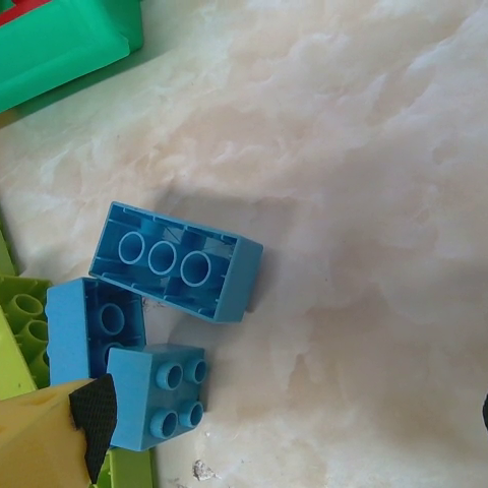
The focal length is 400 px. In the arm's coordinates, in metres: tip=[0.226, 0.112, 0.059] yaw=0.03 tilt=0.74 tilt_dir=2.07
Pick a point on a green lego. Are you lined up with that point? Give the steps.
Green lego: pixel (127, 468)
Where the gripper would land if it went straight down: (352, 374)
Gap right in the image ≈ -0.081 m
Gap up in the image ≈ -0.035 m
Image right, in the arm's axes = (cos(yaw), sin(yaw)) = (cos(0.03), sin(0.03)) = (1.000, 0.030)
Image up, in the arm's axes = (-sin(yaw), cos(yaw)) = (-0.030, 1.000)
Move = gap right × image right + gap up × image up = -0.081 × (1.000, 0.030) + (-0.035) × (-0.030, 1.000) = (-0.080, -0.037) m
New position = tip + move = (0.226, 0.112) + (-0.080, -0.037) = (0.146, 0.075) m
Length of the move = √((-0.080)² + (-0.037)²) = 0.088 m
Lined up (within 0.02 m)? 0.088 ≥ 0.02, so no
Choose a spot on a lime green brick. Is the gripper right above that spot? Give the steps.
Lime green brick: pixel (7, 304)
Where the gripper would land if it went straight down: (352, 374)
Gap right in the image ≈ -0.147 m
Gap up in the image ≈ 0.026 m
Image right, in the arm's axes = (cos(yaw), sin(yaw)) = (cos(0.03), sin(0.03)) = (1.000, 0.030)
Image up, in the arm's axes = (-sin(yaw), cos(yaw)) = (-0.030, 1.000)
Move = gap right × image right + gap up × image up = -0.147 × (1.000, 0.030) + 0.026 × (-0.030, 1.000) = (-0.148, 0.022) m
New position = tip + move = (0.226, 0.112) + (-0.148, 0.022) = (0.078, 0.134) m
Length of the move = √((-0.148)² + 0.022²) = 0.150 m
Lined up (within 0.02 m)? 0.150 ≥ 0.02, so no
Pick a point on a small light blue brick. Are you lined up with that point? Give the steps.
Small light blue brick: pixel (159, 378)
Where the gripper would land if it went straight down: (352, 374)
Gap right in the image ≈ -0.059 m
Gap up in the image ≈ 0.000 m
Image right, in the arm's axes = (cos(yaw), sin(yaw)) = (cos(0.03), sin(0.03)) = (1.000, 0.030)
Image up, in the arm's axes = (-sin(yaw), cos(yaw)) = (-0.030, 1.000)
Move = gap right × image right + gap up × image up = -0.059 × (1.000, 0.030) + 0.000 × (-0.030, 1.000) = (-0.059, -0.002) m
New position = tip + move = (0.226, 0.112) + (-0.059, -0.002) = (0.167, 0.110) m
Length of the move = √((-0.059)² + (-0.002)²) = 0.059 m
Lined up (within 0.02 m)? 0.059 ≥ 0.02, so no
